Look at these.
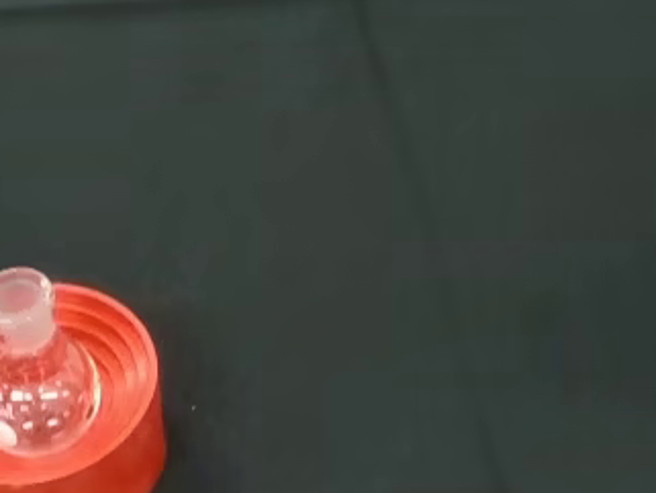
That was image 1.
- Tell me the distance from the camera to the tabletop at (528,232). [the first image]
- 601 mm or so.
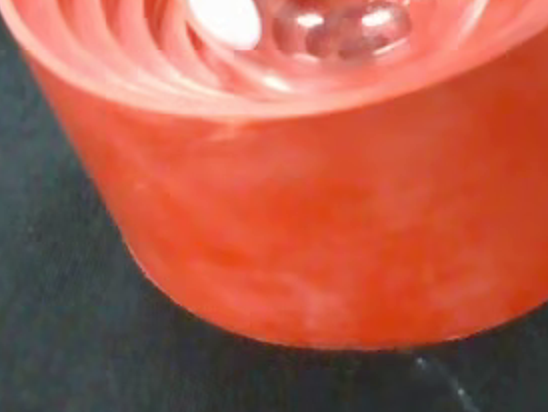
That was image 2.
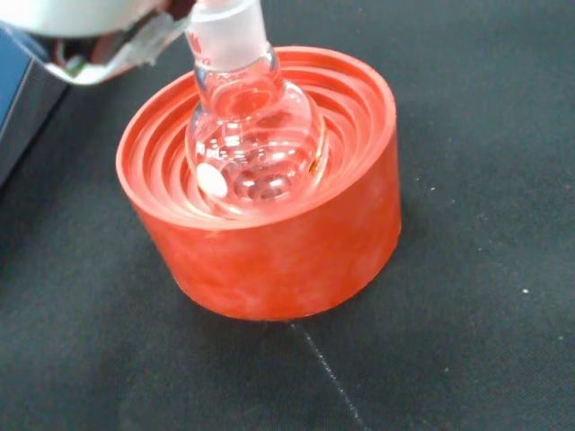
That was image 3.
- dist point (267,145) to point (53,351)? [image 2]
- It's about 59 mm.
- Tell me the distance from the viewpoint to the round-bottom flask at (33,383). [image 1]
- Around 456 mm.
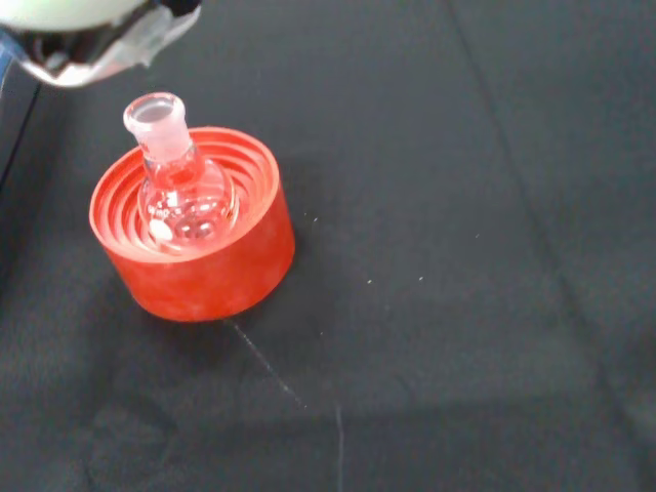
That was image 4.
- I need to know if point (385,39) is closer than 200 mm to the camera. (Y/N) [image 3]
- N.
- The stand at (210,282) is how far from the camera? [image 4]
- I'd say 297 mm.
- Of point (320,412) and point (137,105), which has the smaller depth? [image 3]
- Point (320,412) is in front.
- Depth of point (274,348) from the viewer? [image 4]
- Estimated at 301 mm.
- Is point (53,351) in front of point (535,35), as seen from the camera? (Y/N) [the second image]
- N.
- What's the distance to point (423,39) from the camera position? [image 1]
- Approximately 700 mm.
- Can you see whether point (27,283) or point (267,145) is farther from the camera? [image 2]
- That's point (27,283).
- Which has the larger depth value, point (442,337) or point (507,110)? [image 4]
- That would be point (507,110).
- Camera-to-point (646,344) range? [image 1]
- Looks like 558 mm.
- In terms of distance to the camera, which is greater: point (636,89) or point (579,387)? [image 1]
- Point (636,89), it's more distant.
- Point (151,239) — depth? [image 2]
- The depth is 173 mm.
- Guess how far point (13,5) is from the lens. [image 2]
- Looks like 165 mm.
